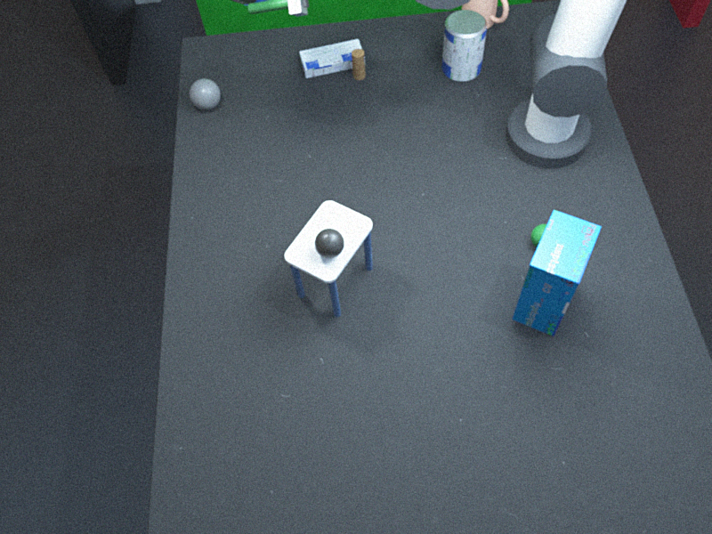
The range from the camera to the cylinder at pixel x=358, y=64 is 1.25 meters.
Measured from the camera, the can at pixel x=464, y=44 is 1.19 meters away.
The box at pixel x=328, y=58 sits 1.29 meters from the camera.
